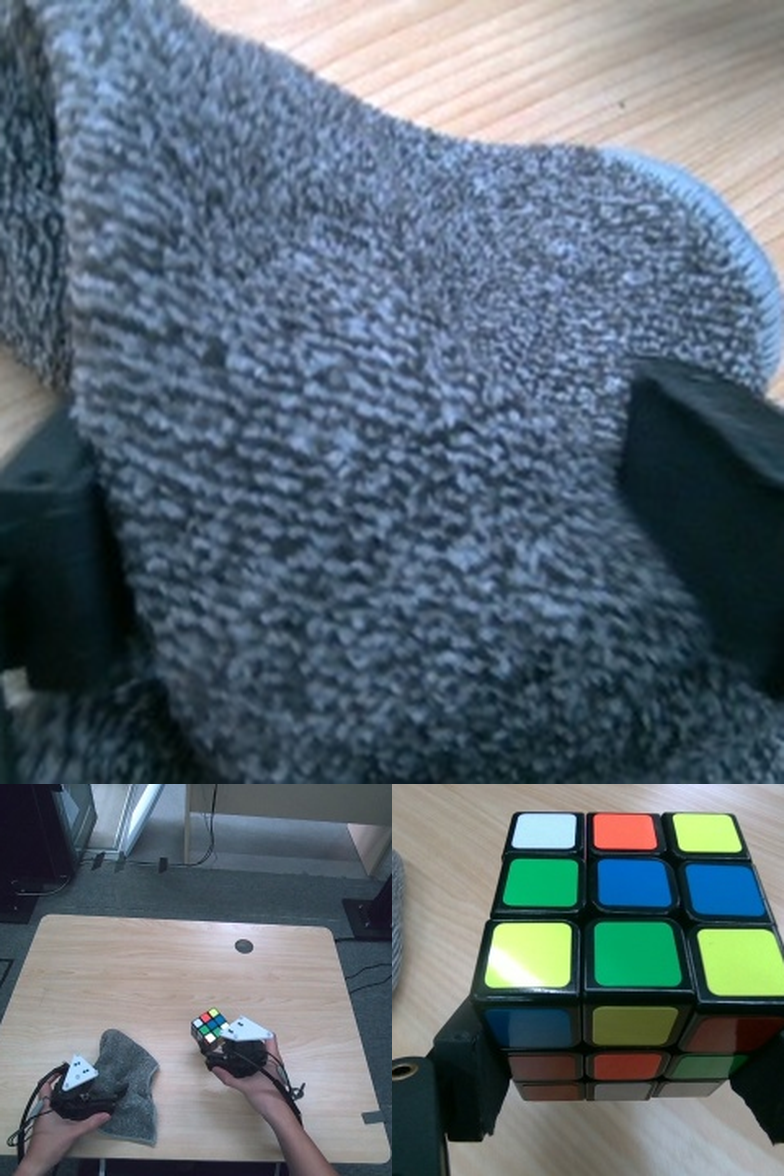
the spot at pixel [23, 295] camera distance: 9.9 cm
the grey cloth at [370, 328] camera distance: 7.5 cm
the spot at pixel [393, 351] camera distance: 7.4 cm
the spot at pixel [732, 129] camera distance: 20.0 cm
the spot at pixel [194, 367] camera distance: 6.6 cm
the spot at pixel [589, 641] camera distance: 6.7 cm
